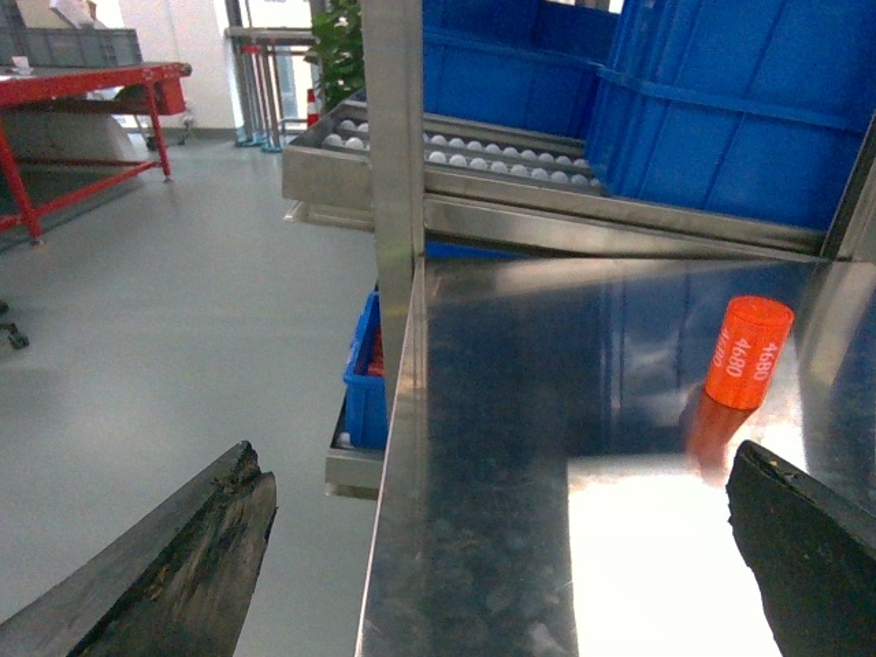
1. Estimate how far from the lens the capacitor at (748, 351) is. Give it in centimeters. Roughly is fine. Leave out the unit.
43
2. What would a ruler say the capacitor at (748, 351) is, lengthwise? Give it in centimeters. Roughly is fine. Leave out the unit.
9
